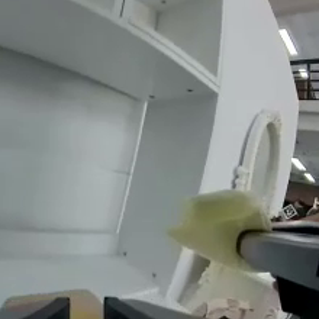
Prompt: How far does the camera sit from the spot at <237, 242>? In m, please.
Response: 0.180 metres

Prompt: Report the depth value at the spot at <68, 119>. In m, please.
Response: 0.537 metres

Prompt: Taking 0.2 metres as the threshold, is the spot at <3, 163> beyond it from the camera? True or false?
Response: true

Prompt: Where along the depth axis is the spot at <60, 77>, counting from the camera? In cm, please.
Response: 51.0 centimetres

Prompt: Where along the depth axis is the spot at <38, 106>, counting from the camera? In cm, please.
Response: 47.6 centimetres

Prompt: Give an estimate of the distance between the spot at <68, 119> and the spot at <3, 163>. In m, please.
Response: 0.203 metres

